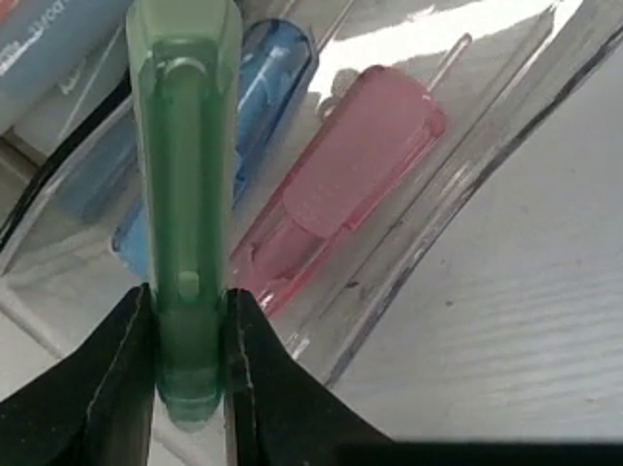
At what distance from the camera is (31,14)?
0.651 feet

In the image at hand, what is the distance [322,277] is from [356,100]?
5.2 cm

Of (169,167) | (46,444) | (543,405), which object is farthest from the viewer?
(543,405)

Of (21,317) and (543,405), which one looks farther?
(543,405)

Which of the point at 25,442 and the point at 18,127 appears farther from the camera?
the point at 18,127

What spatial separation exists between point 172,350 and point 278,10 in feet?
0.423

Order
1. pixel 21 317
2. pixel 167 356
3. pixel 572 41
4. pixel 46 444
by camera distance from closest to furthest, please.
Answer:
pixel 46 444, pixel 167 356, pixel 21 317, pixel 572 41

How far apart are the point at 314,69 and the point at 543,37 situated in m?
0.063

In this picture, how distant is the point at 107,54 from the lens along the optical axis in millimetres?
204

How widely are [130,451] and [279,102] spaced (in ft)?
0.438

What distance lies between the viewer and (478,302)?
0.735ft

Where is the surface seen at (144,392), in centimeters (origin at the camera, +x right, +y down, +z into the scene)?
(-2.5, 2.4, 10.9)

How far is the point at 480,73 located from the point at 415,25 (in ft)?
0.074

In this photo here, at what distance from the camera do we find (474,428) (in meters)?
0.229

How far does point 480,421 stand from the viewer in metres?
0.229

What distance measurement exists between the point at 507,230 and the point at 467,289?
2.0 cm

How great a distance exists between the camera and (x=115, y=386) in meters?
0.092

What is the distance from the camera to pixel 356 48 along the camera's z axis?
217mm

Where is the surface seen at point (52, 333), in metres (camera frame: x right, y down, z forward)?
(-0.063, 0.025, 0.177)

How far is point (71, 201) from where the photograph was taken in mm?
181

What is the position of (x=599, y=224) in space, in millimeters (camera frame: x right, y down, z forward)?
(79, -2, 216)

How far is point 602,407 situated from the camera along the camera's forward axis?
223mm
